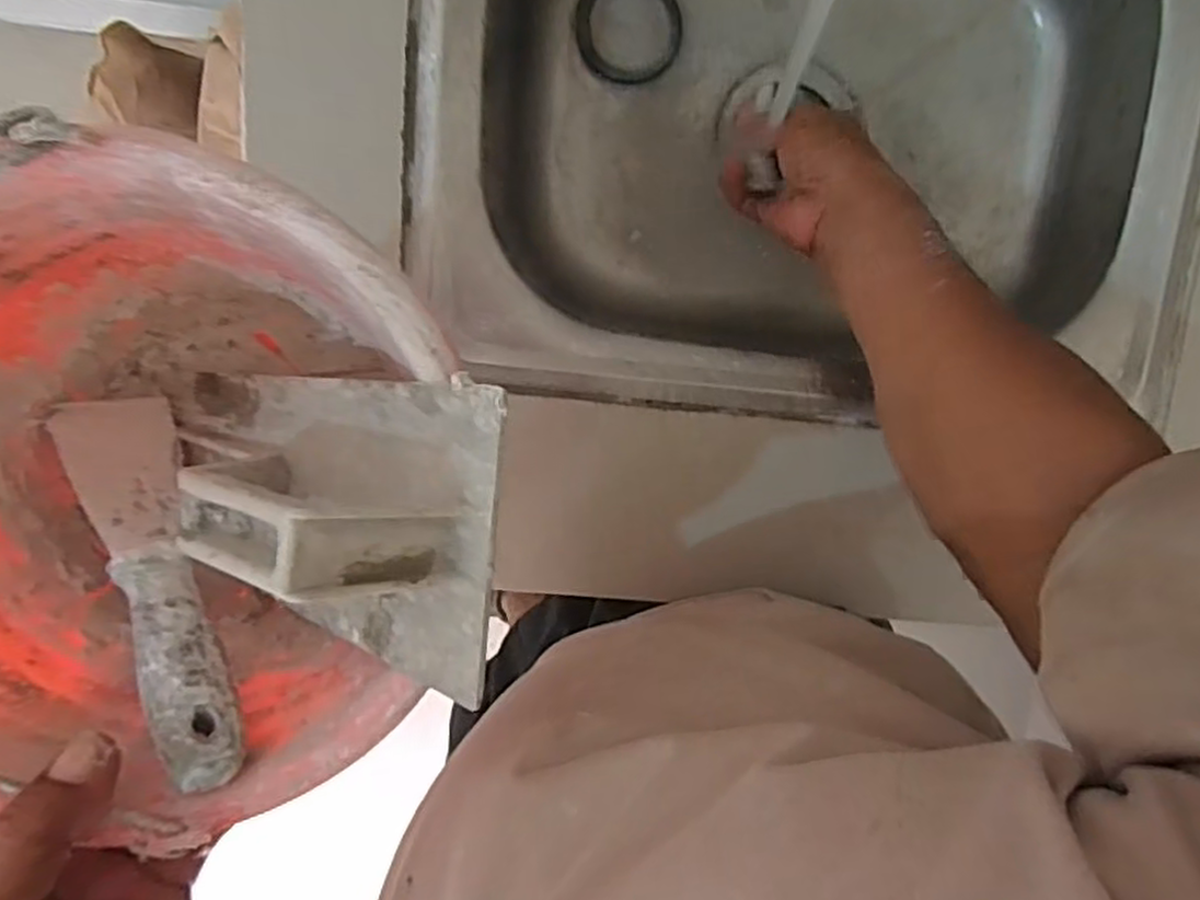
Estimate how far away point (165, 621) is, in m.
0.32
